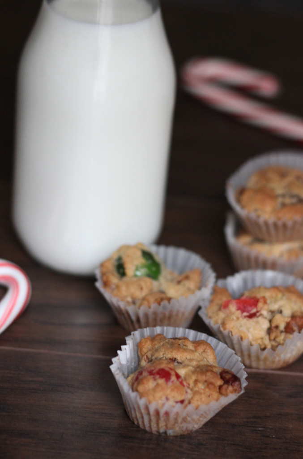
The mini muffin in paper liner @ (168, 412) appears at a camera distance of 33.5 cm.
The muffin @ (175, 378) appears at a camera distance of 33.9 cm.
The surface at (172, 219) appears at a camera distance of 48.2 cm.
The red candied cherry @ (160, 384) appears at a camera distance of 33.5 cm.
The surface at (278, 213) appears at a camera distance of 42.7 cm.
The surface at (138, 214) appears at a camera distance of 42.2 cm.
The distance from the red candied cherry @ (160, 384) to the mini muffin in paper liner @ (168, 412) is 1.0 cm.
